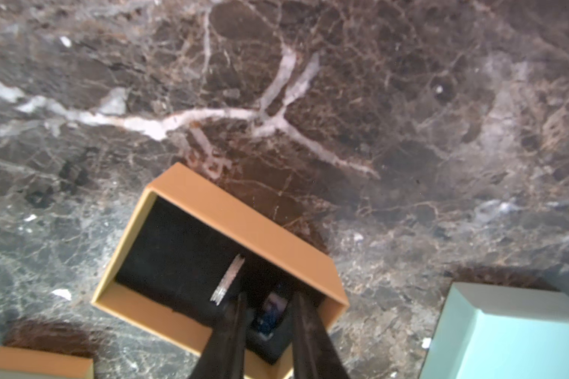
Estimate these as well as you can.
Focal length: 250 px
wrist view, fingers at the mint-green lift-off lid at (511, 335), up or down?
Down

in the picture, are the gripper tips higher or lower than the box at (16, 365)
Higher

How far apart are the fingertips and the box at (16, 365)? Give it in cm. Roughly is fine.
13 cm

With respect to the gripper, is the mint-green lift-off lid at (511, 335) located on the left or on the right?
Right

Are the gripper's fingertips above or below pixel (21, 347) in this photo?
Above

